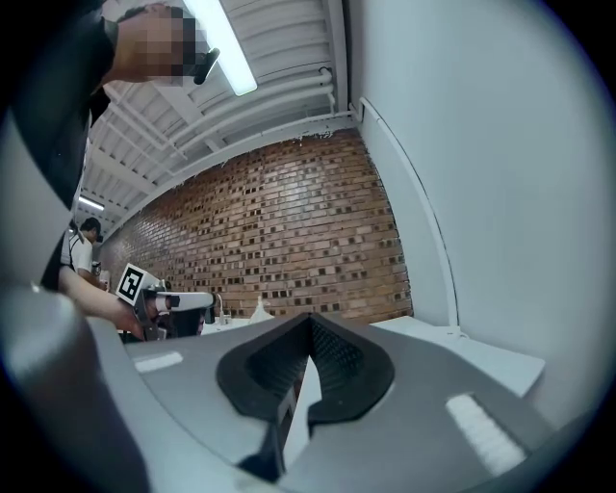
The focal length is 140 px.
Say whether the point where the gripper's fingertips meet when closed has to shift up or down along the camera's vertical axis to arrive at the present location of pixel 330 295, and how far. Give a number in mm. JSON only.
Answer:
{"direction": "down", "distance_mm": 303}

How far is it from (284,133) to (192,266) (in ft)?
5.380

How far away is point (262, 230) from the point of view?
110.5 centimetres

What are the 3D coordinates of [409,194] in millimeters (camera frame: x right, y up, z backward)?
(540, 262, -706)

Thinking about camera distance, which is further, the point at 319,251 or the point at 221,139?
the point at 221,139

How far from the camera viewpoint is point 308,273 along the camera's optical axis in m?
0.966

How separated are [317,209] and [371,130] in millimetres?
804

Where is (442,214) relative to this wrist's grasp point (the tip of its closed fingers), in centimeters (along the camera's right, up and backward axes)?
(54.6, 16.4, -37.7)

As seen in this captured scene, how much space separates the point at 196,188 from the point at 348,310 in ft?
6.606

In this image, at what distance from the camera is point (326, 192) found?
1.102 meters

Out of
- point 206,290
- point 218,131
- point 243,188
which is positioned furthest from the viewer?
point 218,131

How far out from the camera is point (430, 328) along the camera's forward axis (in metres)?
0.459

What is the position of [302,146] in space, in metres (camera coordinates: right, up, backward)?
(-0.102, 0.922, -1.278)

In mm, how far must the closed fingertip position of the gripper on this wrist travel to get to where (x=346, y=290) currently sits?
868

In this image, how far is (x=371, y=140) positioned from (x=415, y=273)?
108.8 cm

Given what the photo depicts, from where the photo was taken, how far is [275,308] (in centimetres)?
93.6

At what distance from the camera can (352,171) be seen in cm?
111.5

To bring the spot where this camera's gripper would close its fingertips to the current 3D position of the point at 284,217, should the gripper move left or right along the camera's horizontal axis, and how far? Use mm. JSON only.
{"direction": "left", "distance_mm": 215}

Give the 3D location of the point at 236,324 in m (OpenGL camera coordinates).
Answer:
(-0.552, -0.599, -0.888)

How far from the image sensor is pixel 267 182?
4.008 feet

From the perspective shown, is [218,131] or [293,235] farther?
[218,131]

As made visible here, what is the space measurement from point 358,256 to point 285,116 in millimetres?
1809

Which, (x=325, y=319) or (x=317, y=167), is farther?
(x=317, y=167)

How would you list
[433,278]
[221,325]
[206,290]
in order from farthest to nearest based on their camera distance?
[206,290], [221,325], [433,278]

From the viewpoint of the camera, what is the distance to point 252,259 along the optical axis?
1.055 metres

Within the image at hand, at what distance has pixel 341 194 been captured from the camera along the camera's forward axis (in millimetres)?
1075

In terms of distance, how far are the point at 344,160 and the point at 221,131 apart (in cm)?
165.6
